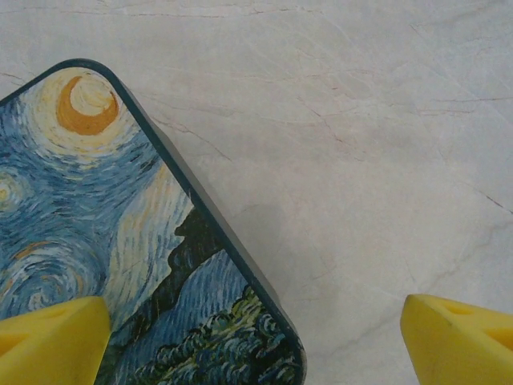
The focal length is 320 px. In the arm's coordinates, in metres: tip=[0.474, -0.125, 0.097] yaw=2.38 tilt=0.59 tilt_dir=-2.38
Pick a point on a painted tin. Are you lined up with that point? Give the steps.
Painted tin: at (120, 241)
Where the gripper would land: (254, 312)
Gap right in the image: about -0.041 m
Gap up in the image: about 0.021 m
Image right, in the arm's axes = (cos(yaw), sin(yaw)) = (cos(2.38), sin(2.38)) = (-0.724, 0.690)
Image up, in the arm's axes = (-sin(yaw), cos(yaw)) = (-0.690, -0.724)
Move = gap right * image right + gap up * image up = -0.041 * (-0.724, 0.690) + 0.021 * (-0.690, -0.724) = (0.015, -0.043) m
New position = tip + move = (0.474, -0.125) + (0.015, -0.043) = (0.489, -0.168) m
Length of the move = sqrt(0.015^2 + (-0.043)^2) = 0.046 m
Lined up (within 0.02 m)? 0.046 >= 0.02, so no
